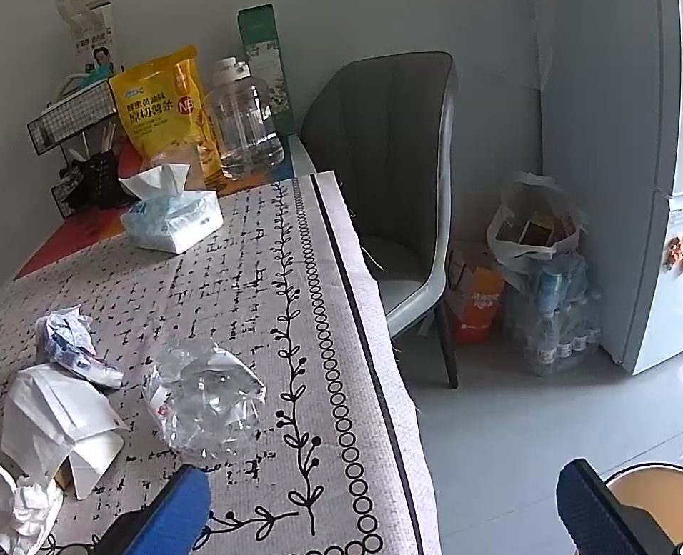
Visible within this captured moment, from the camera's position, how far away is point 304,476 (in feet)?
0.757

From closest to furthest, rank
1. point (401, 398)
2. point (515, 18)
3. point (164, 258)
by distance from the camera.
point (401, 398), point (164, 258), point (515, 18)

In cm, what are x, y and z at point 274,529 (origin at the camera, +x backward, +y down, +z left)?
(-20.4, 13.2, 3.8)

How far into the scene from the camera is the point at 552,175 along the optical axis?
1.217m

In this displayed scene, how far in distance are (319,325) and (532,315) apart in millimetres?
956

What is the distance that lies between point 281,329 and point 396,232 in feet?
2.362

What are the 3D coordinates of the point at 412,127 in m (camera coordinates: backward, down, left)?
(-0.879, -0.319, -0.142)

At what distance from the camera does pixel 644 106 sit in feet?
2.500

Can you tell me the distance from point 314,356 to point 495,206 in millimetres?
1156

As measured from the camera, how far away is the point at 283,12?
3.214 feet

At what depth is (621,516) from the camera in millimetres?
67

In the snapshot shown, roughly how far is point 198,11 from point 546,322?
1.236m

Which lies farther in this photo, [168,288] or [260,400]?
[168,288]

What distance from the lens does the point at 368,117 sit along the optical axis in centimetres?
102.2

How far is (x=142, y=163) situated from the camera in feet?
2.717

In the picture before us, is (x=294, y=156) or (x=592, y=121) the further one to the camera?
(x=592, y=121)

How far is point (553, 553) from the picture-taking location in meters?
0.711

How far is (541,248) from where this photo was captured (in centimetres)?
103.3

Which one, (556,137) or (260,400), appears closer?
(260,400)

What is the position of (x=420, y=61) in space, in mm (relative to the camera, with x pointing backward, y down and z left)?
(-887, -489, -163)

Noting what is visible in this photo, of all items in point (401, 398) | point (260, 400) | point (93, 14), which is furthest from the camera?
point (93, 14)

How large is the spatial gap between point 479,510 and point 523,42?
49.79 inches

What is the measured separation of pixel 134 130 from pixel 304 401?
754mm
